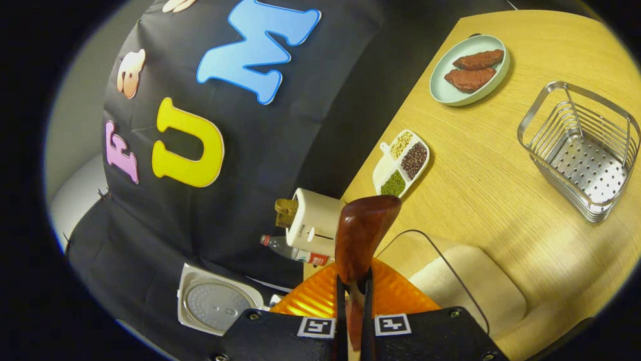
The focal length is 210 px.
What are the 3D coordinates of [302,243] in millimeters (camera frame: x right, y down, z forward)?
(-45, 162, 455)

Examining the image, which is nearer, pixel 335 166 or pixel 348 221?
pixel 348 221

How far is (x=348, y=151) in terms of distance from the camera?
0.60 m

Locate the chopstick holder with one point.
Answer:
(583,150)

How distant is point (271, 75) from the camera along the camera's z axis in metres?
0.49

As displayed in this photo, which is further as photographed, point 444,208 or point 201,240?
point 201,240

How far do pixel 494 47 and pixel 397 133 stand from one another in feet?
1.12

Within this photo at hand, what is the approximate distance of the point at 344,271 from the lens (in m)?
0.10

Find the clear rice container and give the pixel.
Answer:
(455, 266)

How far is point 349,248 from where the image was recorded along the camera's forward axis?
95 millimetres

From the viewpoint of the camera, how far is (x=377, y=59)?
0.44 metres

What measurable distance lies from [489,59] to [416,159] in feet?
0.86

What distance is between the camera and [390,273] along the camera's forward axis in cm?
11.0

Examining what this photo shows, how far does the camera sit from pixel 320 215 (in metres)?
0.45

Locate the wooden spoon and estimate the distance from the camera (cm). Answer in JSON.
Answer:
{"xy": [360, 237], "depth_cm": 9.0}

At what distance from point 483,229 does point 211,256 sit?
110.2 centimetres

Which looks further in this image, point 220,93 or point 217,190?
point 217,190

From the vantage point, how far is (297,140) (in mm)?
588

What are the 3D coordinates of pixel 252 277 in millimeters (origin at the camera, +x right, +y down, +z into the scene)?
(-388, 588, 976)

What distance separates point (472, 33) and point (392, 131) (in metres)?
0.38
